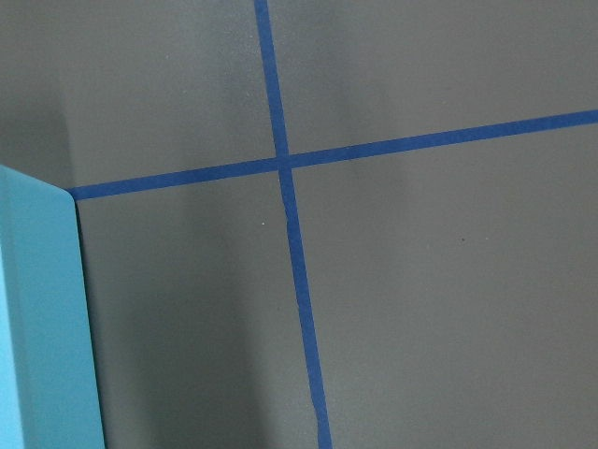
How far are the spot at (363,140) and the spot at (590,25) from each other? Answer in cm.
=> roughly 19.8 centimeters
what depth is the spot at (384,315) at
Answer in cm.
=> roughly 32.7 centimeters
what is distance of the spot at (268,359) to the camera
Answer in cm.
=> roughly 32.6 centimeters
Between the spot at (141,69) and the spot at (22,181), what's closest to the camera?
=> the spot at (22,181)
